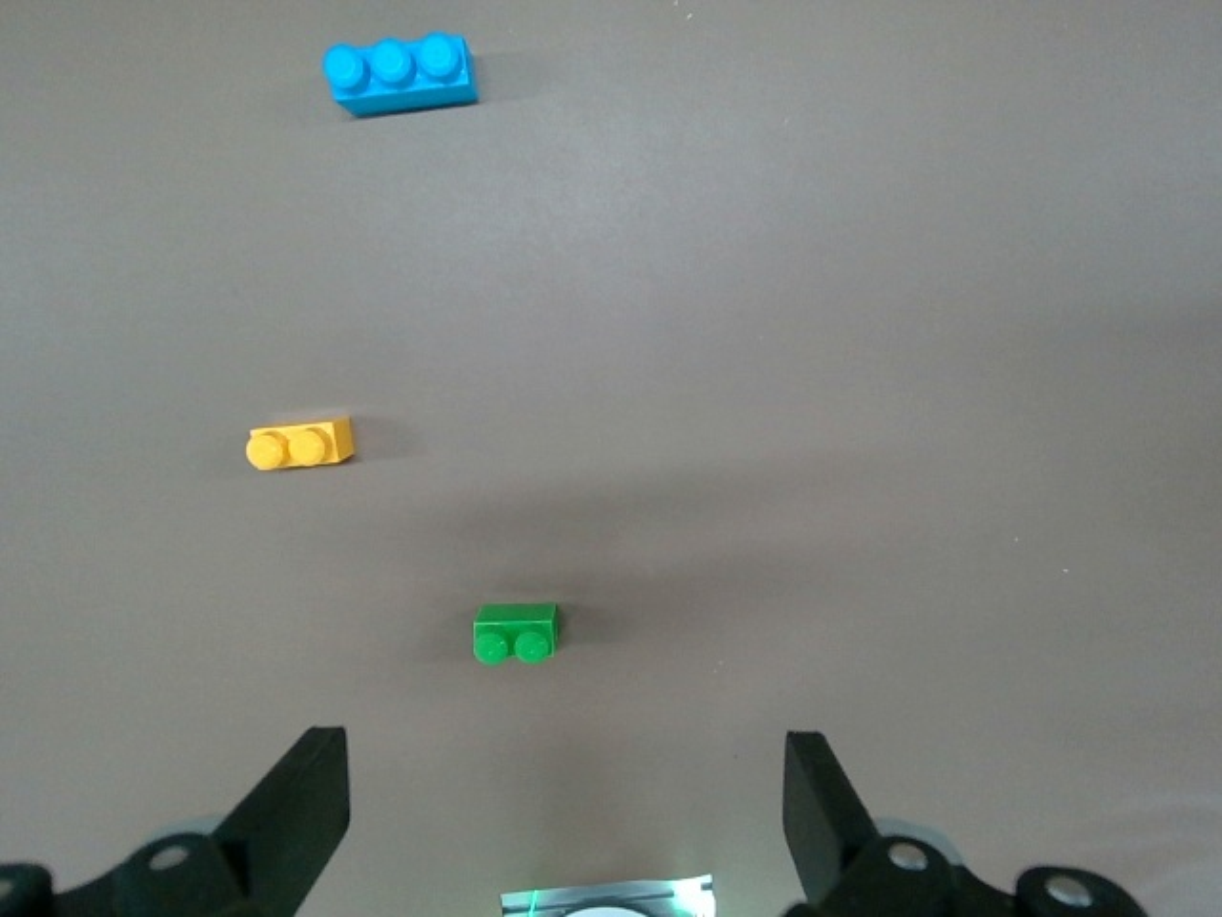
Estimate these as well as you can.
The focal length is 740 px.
Input: If the picture stays fixed, which way must the frame move to put the yellow block @ column 300, row 446 in the centre, right or left?
Output: left
Input: Would a block dropped immediately to the image-left of the green brick @ column 516, row 633 crowd the space between the green brick @ column 516, row 633 and the yellow block @ column 300, row 446?
Output: yes
Input: When a scanner sweeps this picture from top to bottom, does it reach the blue brick @ column 398, row 75 later than the yellow block @ column 300, row 446?
Output: no
